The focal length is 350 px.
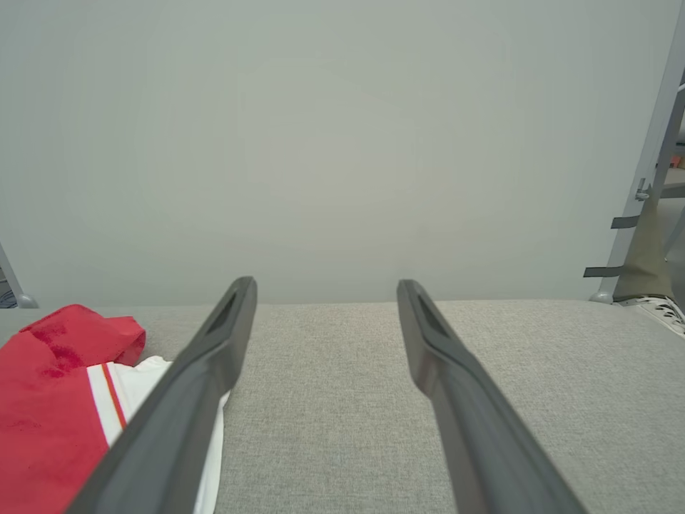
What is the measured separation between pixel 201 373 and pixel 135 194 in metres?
0.64

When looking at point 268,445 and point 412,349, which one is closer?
point 412,349

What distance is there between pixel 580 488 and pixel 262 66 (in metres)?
0.58

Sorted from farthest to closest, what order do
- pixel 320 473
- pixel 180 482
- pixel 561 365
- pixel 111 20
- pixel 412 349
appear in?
pixel 111 20 → pixel 561 365 → pixel 320 473 → pixel 412 349 → pixel 180 482

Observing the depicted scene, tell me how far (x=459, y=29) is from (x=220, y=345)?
570 millimetres

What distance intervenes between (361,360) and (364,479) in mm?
114

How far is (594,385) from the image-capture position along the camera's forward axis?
0.984ft

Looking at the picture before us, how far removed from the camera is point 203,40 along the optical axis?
49.8cm

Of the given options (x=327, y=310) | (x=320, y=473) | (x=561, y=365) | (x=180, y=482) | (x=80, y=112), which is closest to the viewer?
(x=180, y=482)

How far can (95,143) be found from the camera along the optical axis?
0.56 metres

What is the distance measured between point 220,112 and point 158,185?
0.18m

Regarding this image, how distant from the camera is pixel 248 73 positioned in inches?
20.37

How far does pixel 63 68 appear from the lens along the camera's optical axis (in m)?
0.51

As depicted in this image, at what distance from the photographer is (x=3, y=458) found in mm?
171

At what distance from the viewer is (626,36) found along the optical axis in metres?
0.50

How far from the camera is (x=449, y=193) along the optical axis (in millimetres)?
596

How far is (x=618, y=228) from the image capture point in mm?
620

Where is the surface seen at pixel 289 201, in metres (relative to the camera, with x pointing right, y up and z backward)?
(-0.093, 0.096, -0.603)

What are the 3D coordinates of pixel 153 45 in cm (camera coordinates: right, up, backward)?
(-28.7, 32.1, -49.9)

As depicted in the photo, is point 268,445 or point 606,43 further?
point 606,43

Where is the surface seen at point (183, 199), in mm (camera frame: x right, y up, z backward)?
(-283, 102, -602)

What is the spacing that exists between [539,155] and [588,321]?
291mm

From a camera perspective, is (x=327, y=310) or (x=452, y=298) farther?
(x=452, y=298)
